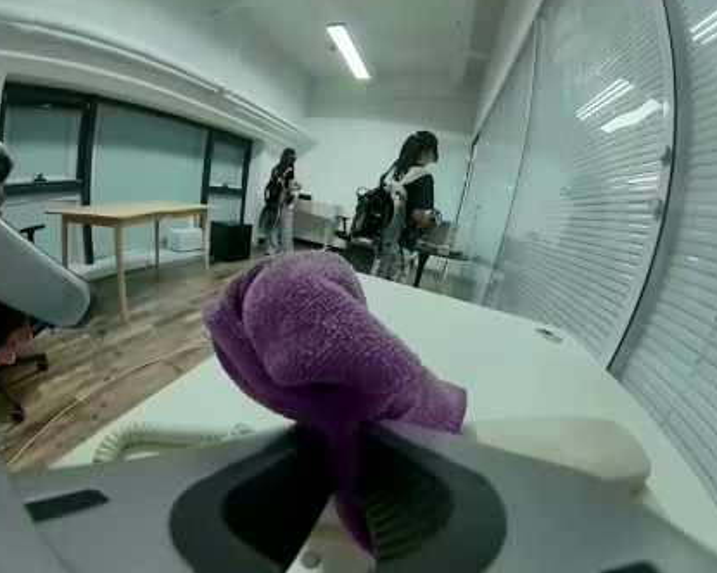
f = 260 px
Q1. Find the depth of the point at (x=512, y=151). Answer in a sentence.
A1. From the lens, the point at (x=512, y=151) is about 1.47 m away.

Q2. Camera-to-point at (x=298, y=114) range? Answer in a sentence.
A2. From the viewpoint of this photo, the point at (x=298, y=114) is 4.02 m away.

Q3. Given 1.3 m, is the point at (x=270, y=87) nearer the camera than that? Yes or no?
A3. no

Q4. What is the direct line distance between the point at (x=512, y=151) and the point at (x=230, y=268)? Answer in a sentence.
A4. The distance from the point at (x=512, y=151) to the point at (x=230, y=268) is 2.99 m.

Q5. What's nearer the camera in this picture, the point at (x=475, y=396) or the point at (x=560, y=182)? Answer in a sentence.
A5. Of the point at (x=475, y=396) and the point at (x=560, y=182), nearest the camera position is the point at (x=475, y=396).

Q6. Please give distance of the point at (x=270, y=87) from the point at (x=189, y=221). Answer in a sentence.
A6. The segment joining the point at (x=270, y=87) and the point at (x=189, y=221) has a length of 2.31 m.

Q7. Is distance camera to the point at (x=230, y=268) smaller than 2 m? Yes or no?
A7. no

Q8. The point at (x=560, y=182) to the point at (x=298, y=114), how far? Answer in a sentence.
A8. The distance of the point at (x=560, y=182) from the point at (x=298, y=114) is about 4.54 m.

